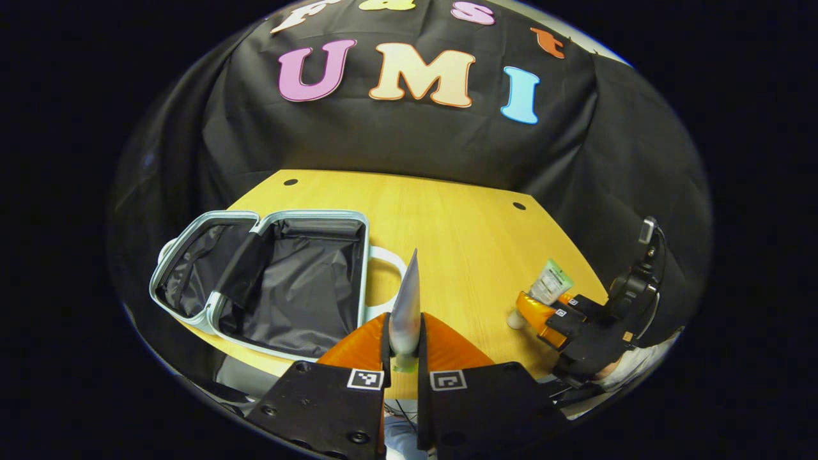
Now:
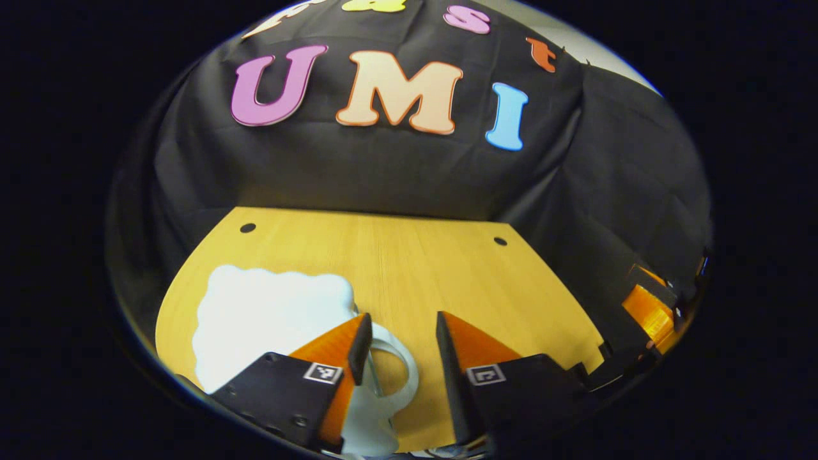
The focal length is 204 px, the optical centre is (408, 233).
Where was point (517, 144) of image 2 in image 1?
[532, 118]
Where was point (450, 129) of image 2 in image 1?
[467, 104]
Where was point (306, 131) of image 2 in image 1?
[344, 105]
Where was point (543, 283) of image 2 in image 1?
[561, 250]
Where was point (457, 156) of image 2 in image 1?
[475, 126]
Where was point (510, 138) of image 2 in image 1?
[525, 113]
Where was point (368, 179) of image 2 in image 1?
[397, 145]
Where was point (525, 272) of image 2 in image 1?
[543, 237]
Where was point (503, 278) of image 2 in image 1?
[517, 236]
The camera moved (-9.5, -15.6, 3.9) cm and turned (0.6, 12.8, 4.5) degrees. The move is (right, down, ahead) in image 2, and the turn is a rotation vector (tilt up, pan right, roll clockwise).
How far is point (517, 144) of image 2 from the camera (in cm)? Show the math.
Match in image 1: (532, 118)
Lens distortion: too large to triangulate
Depth by eye ≈ 62.9 cm
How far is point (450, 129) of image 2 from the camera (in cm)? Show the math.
Match in image 1: (467, 104)
Lens distortion: too large to triangulate
Depth by eye ≈ 56.4 cm
